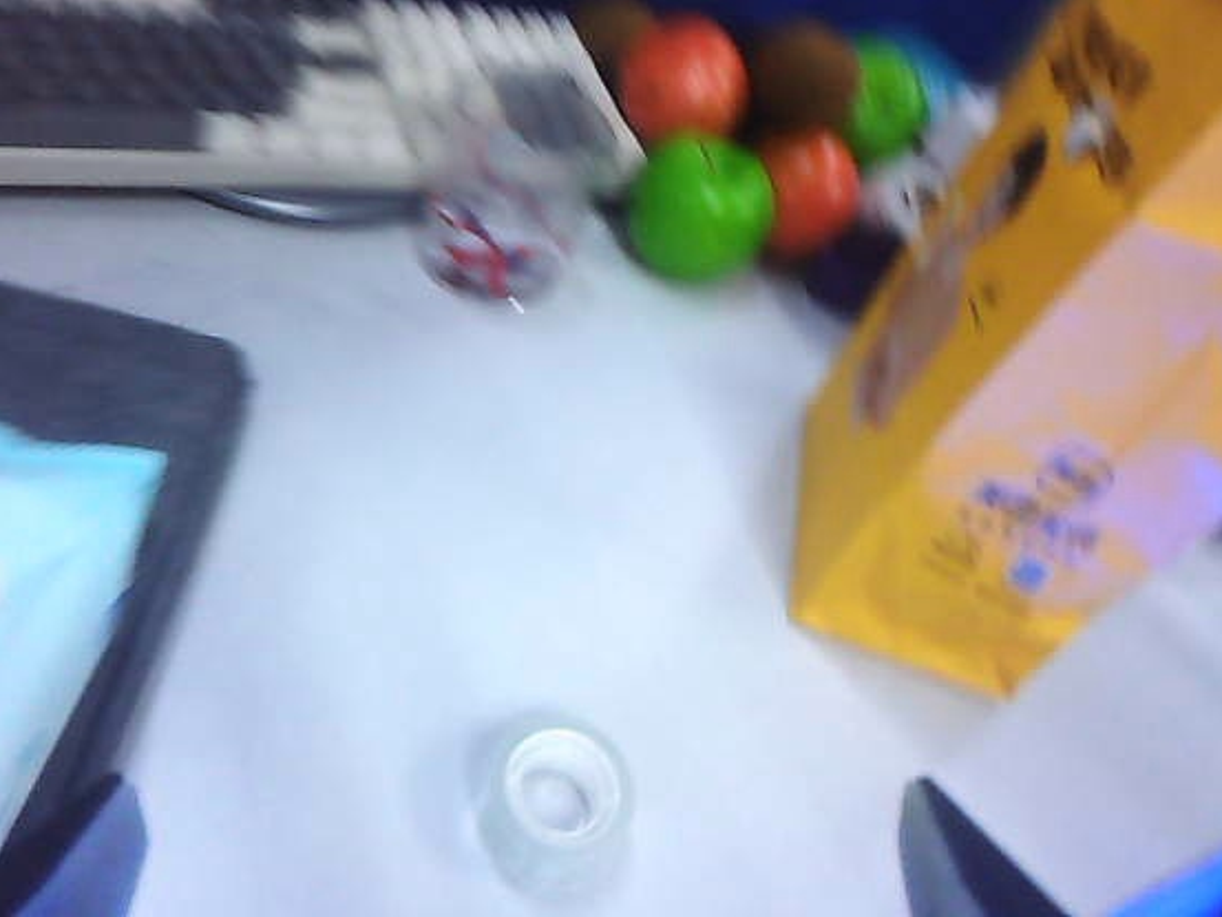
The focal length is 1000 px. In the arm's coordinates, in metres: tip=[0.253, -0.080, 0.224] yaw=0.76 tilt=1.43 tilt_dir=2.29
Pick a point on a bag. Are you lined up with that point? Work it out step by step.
Bag: pixel (1059, 365)
Where the gripper would land if lowered vertically: below the picture
Offset right in the picture ≈ 0.163 m
Offset up in the picture ≈ 0.199 m
Picture right, in the arm's axes = (cos(yaw), sin(yaw)) = (cos(0.76), sin(0.76)) = (0.725, 0.689)
Picture up, in the arm's axes = (-sin(yaw), cos(yaw)) = (-0.689, 0.725)
Move = offset right × picture right + offset up × picture up = 0.163 × (0.725, 0.689) + 0.199 × (-0.689, 0.725) = (-0.019, 0.257) m
Goal = tip + move = (0.253, -0.080) + (-0.019, 0.257) = (0.234, 0.177) m
Length of the move = √((-0.019)² + 0.257²) = 0.258 m
Lined up (within 0.02 m)? 0.258 ≥ 0.02, so no
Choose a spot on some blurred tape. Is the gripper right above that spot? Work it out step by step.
Blurred tape: pixel (553, 805)
Where the gripper would land if lowered vertically: below the picture
Offset right in the picture ≈ 0.044 m
Offset up in the picture ≈ 0.121 m
Picture right, in the arm's axes = (cos(yaw), sin(yaw)) = (cos(0.76), sin(0.76)) = (0.725, 0.689)
Picture up, in the arm's axes = (-sin(yaw), cos(yaw)) = (-0.689, 0.725)
Move = offset right × picture right + offset up × picture up = 0.044 × (0.725, 0.689) + 0.121 × (-0.689, 0.725) = (-0.051, 0.118) m
Goal = tip + move = (0.253, -0.080) + (-0.051, 0.118) = (0.202, 0.038) m
Length of the move = √((-0.051)² + 0.118²) = 0.129 m
Lined up (within 0.02 m)? 0.129 ≥ 0.02, so no
